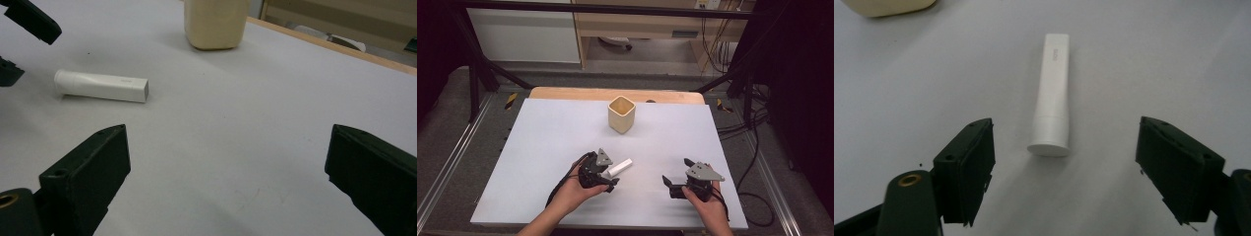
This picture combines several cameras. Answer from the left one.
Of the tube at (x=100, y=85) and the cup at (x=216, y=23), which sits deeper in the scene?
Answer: The more distant is the cup.
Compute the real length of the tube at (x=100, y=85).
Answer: It comes to about 9 cm.
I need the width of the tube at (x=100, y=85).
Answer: Best guess: 2 cm.
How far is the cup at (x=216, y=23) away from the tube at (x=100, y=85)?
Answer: roughly 17 cm
